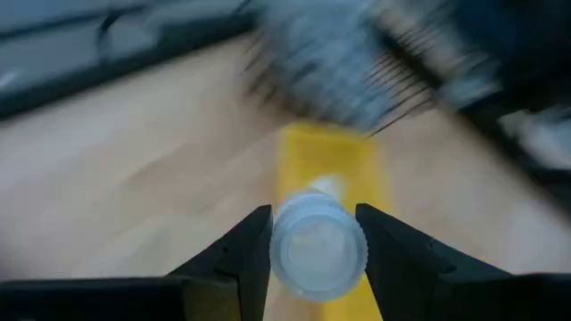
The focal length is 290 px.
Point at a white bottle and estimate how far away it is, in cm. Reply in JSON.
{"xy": [317, 245], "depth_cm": 9.3}
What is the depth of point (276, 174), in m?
0.330
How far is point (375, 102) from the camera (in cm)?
34.7
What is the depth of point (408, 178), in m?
0.388
